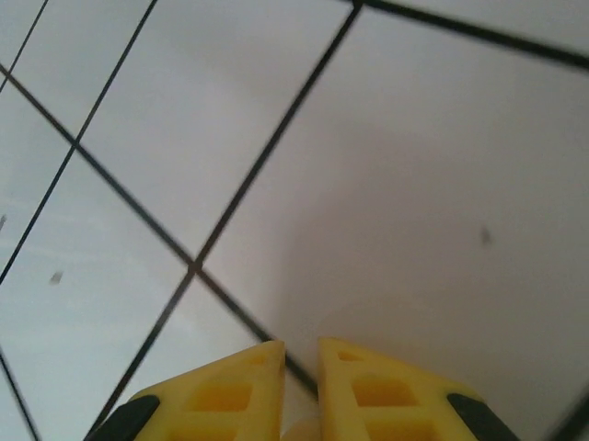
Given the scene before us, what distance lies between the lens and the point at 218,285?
0.116 metres

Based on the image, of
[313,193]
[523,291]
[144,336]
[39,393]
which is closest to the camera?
[523,291]

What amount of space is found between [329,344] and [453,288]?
3.2 cm

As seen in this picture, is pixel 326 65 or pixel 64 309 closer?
pixel 326 65

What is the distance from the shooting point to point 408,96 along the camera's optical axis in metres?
0.098

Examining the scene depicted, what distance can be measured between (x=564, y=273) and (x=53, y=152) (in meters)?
0.208

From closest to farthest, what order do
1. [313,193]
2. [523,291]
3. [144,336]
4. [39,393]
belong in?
[523,291] < [313,193] < [144,336] < [39,393]

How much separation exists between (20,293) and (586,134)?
0.218 metres

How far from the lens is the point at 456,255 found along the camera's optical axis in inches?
3.36

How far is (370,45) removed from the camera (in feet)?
0.348

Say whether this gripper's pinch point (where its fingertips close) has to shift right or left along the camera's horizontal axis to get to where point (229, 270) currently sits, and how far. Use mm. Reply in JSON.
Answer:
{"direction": "left", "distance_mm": 23}

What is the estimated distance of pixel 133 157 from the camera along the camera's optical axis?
0.148 metres

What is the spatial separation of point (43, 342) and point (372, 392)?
149 mm

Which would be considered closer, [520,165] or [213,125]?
[520,165]

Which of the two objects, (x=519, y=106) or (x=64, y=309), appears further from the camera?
(x=64, y=309)

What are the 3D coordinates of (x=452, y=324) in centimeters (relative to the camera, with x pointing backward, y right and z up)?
(-8.3, 3.6, -2.3)

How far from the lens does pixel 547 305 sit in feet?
0.247

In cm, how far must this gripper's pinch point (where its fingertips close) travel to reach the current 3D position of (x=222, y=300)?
3.4

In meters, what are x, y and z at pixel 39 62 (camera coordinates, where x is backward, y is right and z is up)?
(-0.202, -0.144, 0.091)

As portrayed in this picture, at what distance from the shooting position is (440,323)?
8.4 cm

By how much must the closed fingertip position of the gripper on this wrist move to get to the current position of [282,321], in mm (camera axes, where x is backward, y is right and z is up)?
(-10, -6, 7)

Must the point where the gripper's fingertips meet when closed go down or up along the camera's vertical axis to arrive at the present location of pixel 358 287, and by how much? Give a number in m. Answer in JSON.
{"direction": "up", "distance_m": 0.018}

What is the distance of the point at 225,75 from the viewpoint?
0.132 metres

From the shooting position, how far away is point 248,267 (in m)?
0.112

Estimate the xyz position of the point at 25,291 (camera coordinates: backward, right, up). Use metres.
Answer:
(-0.167, -0.125, -0.031)

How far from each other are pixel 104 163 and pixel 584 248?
0.548 feet
